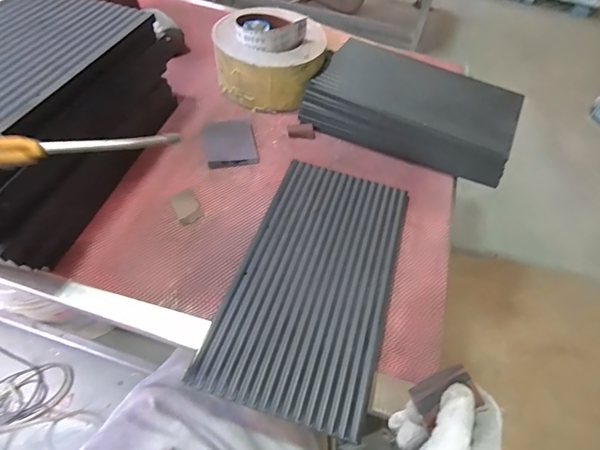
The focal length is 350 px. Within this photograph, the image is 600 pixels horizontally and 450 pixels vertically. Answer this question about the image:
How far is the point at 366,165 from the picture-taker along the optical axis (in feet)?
2.450

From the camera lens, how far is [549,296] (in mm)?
1195

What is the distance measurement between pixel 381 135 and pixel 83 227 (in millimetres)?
585

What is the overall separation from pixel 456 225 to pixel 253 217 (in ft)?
3.700

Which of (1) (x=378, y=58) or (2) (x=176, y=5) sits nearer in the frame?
(1) (x=378, y=58)

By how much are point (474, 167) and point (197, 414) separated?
0.655 meters

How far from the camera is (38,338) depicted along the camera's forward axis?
1.215m

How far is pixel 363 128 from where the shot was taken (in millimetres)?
747

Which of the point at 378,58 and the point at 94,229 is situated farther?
the point at 378,58

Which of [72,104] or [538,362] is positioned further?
[538,362]

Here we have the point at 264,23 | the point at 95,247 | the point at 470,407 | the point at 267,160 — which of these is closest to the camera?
the point at 470,407

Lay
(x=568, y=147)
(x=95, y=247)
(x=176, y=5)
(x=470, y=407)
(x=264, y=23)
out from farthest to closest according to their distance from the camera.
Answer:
(x=568, y=147) > (x=176, y=5) > (x=264, y=23) > (x=95, y=247) > (x=470, y=407)

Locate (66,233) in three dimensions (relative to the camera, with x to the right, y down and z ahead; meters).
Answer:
(-0.363, 0.013, 0.570)

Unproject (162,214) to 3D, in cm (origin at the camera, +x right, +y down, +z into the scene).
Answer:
(-24.0, -1.8, 63.1)

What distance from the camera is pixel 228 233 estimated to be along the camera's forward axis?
61.2 cm

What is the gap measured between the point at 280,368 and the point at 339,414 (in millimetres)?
96

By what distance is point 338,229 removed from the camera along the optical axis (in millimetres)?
617

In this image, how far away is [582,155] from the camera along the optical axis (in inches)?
69.63

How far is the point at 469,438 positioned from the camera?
0.911ft

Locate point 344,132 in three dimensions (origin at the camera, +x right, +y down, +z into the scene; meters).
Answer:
(0.099, -0.205, 0.767)

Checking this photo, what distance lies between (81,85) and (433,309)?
63.4cm

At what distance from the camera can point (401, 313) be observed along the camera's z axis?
54.6 centimetres

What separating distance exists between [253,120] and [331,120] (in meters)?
0.173
